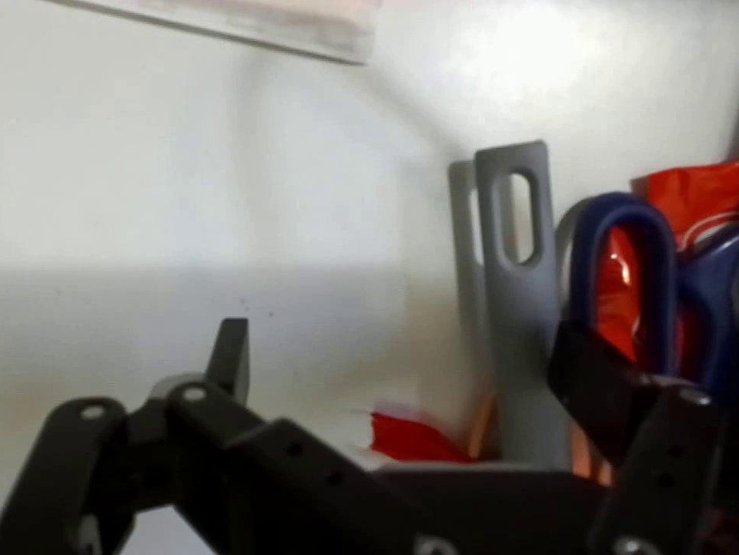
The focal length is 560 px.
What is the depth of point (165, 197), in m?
0.18
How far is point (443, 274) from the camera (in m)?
0.18
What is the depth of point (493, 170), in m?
0.16
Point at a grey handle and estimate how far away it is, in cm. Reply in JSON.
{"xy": [521, 284], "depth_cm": 16.4}
